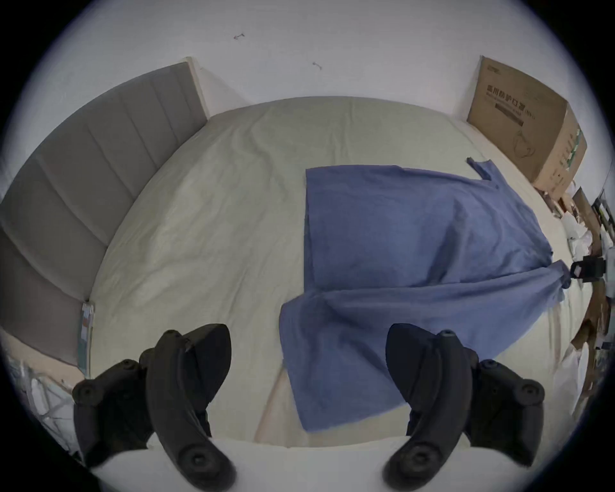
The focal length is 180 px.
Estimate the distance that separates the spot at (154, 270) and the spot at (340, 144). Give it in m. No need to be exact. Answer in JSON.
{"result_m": 0.45}

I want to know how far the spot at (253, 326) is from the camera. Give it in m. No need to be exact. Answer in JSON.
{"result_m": 0.18}

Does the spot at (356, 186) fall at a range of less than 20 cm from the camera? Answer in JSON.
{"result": false}

